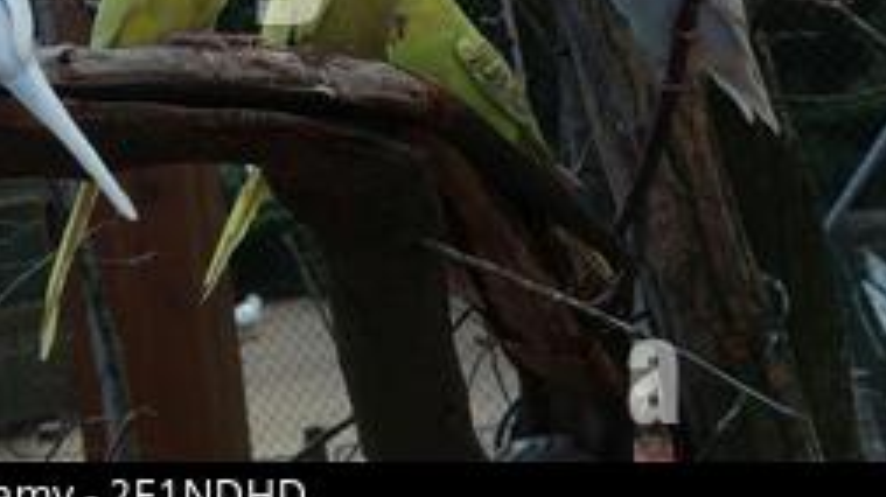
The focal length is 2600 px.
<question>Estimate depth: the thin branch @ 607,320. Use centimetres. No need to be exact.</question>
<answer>88</answer>
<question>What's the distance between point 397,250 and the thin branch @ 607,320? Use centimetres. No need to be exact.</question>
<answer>8</answer>
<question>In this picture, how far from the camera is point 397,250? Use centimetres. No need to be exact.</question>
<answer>90</answer>
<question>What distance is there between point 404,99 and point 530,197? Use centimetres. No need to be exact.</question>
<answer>8</answer>
